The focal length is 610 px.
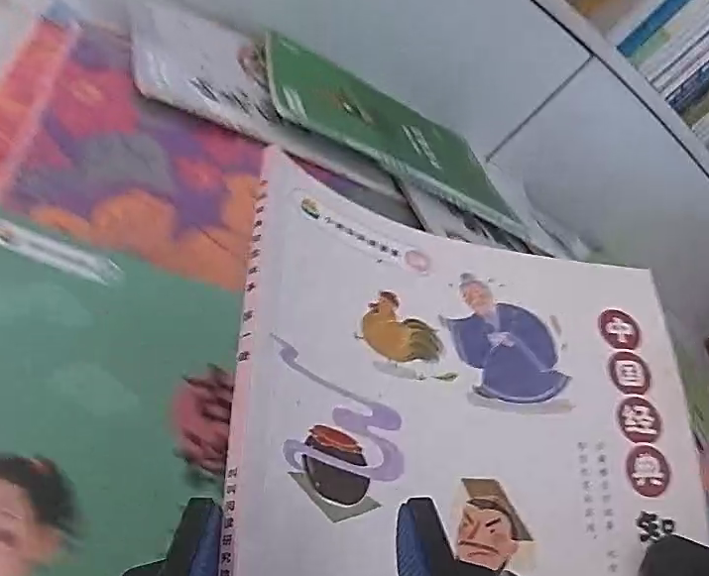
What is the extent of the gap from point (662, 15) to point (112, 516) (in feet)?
2.116

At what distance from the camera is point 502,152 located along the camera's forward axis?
61.1cm

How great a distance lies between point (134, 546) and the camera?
0.171 meters

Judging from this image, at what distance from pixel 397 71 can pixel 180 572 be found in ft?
1.693

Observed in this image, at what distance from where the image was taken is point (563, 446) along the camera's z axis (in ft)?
0.573

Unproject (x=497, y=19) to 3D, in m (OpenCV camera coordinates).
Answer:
(0.130, -0.243, 0.500)

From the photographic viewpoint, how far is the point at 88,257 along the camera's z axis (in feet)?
0.755

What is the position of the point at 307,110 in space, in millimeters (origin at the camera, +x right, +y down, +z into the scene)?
(-32, -127, 421)

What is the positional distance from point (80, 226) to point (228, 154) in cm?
11.7

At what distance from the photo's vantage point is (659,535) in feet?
0.573

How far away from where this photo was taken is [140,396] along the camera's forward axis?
0.679 ft

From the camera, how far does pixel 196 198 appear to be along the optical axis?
0.303 m

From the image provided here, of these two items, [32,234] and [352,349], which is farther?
[32,234]

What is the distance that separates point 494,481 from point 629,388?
0.210 ft

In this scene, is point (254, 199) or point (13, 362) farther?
point (254, 199)

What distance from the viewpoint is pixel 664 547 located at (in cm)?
16.1

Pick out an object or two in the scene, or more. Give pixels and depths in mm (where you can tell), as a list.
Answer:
- white bookshelf (614, 64): 532 mm
- thin paperback storybook (445, 491)
- darker green booklet (376, 114): 493 mm
- green book (19, 451): 165 mm

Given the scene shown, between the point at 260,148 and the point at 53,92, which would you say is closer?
the point at 53,92
